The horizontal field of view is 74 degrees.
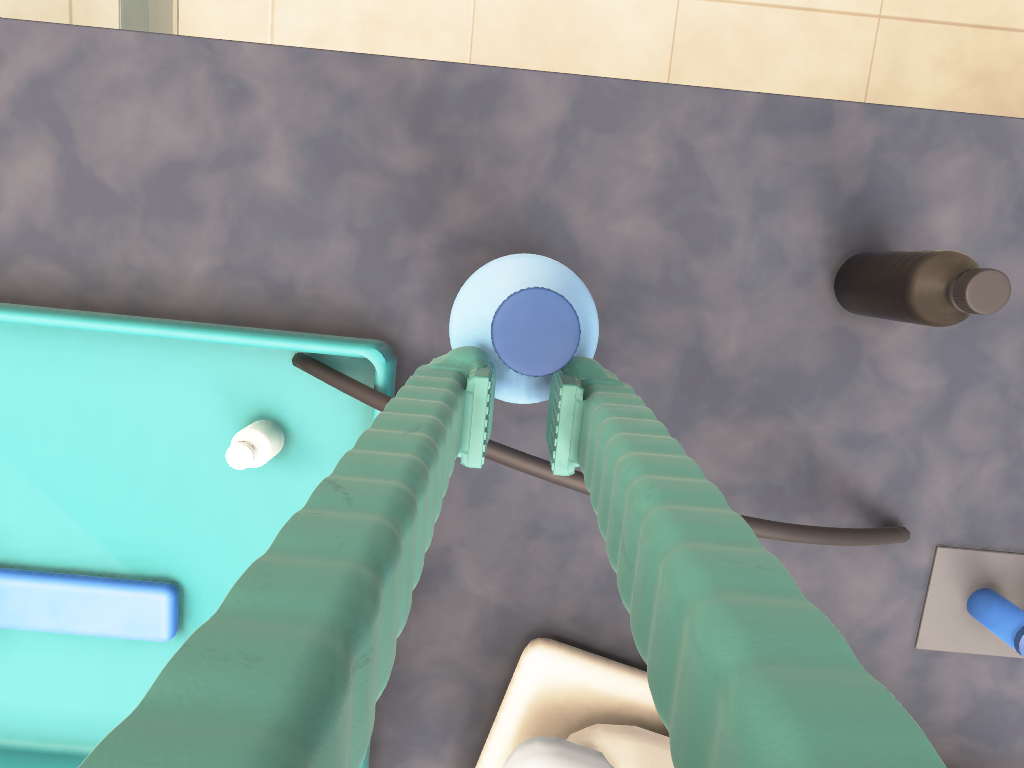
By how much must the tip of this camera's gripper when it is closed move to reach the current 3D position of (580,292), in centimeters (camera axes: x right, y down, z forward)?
(2.8, -5.3, 1.6)

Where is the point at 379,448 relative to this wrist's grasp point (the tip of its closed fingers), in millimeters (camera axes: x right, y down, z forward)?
(-38, 6, -127)

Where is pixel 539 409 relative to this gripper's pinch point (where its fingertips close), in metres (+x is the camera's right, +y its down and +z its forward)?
(0.016, 0.008, 0.196)

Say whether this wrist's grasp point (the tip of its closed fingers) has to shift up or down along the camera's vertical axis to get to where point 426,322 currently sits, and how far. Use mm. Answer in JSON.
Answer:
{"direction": "up", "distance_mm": 54}

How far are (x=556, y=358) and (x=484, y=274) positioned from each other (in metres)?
0.080

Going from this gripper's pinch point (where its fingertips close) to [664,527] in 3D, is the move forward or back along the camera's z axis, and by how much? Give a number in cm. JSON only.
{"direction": "back", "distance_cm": 16.0}

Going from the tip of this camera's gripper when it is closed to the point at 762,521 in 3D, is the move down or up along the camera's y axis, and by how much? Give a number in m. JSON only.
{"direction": "down", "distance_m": 0.072}

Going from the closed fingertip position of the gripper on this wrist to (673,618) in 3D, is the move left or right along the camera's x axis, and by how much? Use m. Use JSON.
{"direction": "right", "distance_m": 0.025}

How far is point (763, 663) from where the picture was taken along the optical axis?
3.79 inches

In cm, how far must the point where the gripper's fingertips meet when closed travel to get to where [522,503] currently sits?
22.3

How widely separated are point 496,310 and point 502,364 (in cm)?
3.0

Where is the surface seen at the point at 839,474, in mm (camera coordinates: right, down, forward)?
(243, 67, 506)

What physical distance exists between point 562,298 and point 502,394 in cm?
8.2

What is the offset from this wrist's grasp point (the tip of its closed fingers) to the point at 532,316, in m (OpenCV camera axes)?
(0.004, -0.036, -0.047)

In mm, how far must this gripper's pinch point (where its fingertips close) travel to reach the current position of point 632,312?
210

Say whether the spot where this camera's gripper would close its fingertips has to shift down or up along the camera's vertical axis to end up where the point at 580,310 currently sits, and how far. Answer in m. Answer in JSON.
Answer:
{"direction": "up", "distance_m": 0.044}

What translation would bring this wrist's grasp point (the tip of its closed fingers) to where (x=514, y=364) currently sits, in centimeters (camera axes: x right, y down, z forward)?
(-0.3, -1.8, -4.5)

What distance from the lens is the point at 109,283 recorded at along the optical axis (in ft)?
1.588

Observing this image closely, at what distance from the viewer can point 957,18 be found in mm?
1116

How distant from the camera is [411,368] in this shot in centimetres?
49.4
